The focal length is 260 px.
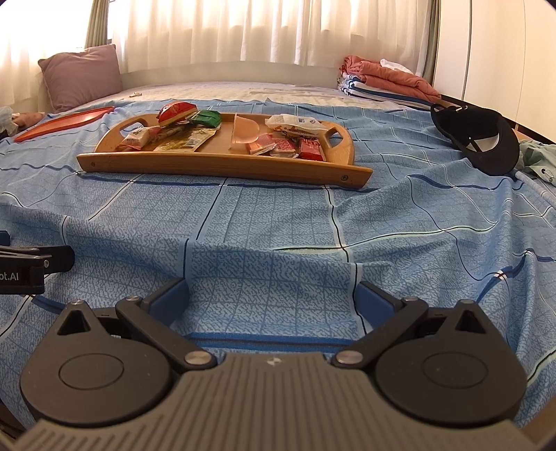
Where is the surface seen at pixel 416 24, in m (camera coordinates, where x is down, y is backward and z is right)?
(-1.340, -1.173, 0.949)

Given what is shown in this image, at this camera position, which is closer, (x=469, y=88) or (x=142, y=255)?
(x=142, y=255)

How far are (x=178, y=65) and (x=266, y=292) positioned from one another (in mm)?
1780

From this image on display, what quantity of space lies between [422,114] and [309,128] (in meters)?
0.651

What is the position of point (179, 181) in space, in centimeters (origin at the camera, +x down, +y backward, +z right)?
(-4.3, -26.1, -10.2)

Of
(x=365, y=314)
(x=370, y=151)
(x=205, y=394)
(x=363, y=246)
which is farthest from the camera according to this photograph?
(x=370, y=151)

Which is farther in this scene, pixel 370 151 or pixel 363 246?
pixel 370 151

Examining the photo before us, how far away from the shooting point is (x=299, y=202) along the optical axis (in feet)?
0.765

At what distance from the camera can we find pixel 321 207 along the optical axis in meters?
0.227

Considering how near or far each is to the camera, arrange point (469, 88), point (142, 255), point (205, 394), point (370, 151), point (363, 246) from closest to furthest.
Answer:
point (205, 394) < point (142, 255) < point (363, 246) < point (370, 151) < point (469, 88)

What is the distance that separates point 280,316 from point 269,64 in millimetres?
1670

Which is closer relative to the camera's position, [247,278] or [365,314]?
[365,314]

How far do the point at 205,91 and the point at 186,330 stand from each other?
1168 millimetres

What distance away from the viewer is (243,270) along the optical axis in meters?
0.152

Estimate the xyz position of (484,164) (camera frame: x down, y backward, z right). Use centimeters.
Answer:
(-12.4, -41.5, 45.0)

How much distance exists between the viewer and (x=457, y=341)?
5.3 centimetres

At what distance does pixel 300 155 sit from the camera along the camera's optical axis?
30.2 cm

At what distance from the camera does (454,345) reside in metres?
0.052

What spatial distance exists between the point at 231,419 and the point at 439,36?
6.079 feet

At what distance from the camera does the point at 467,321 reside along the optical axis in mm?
68

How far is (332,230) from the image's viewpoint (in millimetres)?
203

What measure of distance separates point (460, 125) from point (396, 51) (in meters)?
1.254

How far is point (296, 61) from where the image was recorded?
4.529 feet
